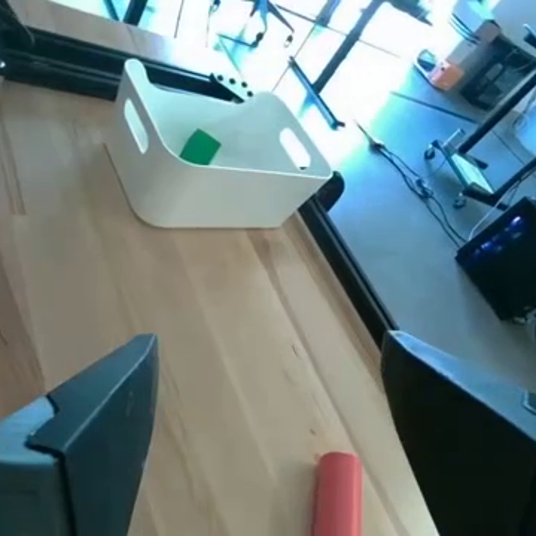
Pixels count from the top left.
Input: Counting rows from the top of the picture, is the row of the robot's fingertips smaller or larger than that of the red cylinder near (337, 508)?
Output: The row number is smaller for the robot's fingertips.
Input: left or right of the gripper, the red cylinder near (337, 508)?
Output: From what I can see, right.
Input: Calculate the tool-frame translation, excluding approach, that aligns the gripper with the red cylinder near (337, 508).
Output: Move 5.9 centimeters right and 20.5 centimeters down.
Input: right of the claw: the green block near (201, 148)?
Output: No.
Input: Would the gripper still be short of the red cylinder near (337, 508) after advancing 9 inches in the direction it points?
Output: No.
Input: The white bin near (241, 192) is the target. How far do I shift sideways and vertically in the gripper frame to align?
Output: It's 0.2 centimeters left and 3.5 centimeters down in the gripper's frame.
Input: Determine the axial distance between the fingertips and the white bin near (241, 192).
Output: 34.1 centimeters forward.
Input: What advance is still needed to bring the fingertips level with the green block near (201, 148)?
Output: It's 42.3 centimeters.
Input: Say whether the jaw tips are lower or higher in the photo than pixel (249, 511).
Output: In the photo, the jaw tips appear higher than pixel (249, 511).
